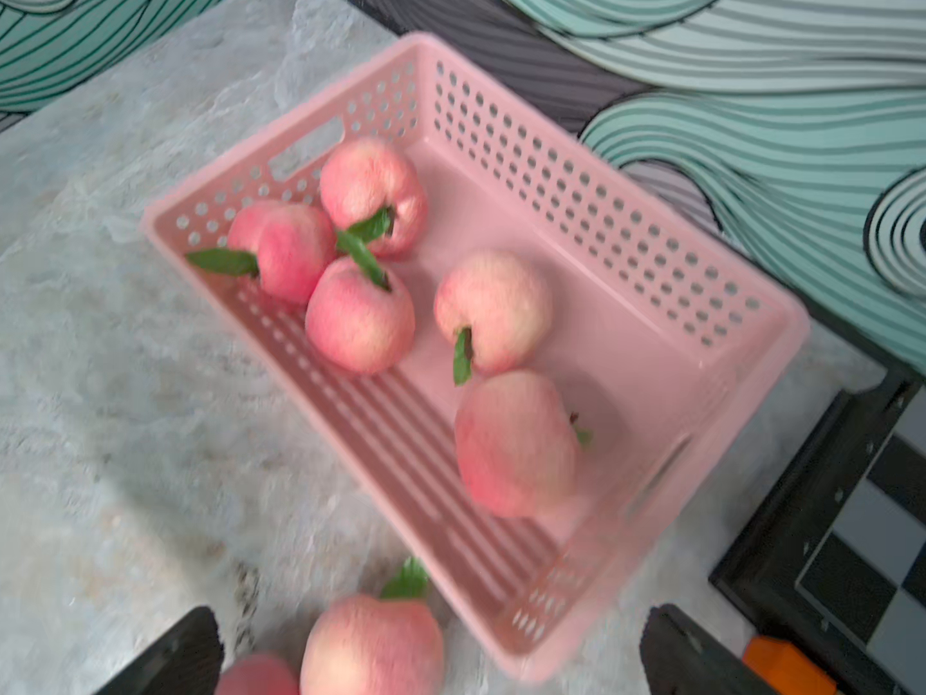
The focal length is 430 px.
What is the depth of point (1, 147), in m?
0.42
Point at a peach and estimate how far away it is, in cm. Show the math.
Position in the image: (517, 441)
Edge pixels: (460, 470), (570, 419)
Size in the image = √((570 − 460)² + (470 − 419)²) = 121 px
Physical size ≈ 6.8 cm
Distance from the camera = focal length × physical size ÷ size in the image = 430 × 6.8 ÷ 121 = 24.2 cm
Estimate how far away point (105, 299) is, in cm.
36.1
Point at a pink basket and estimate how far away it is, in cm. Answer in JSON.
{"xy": [675, 339], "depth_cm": 33.2}
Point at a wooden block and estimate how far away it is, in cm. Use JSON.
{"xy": [774, 658], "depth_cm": 24.3}
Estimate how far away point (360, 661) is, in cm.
20.9
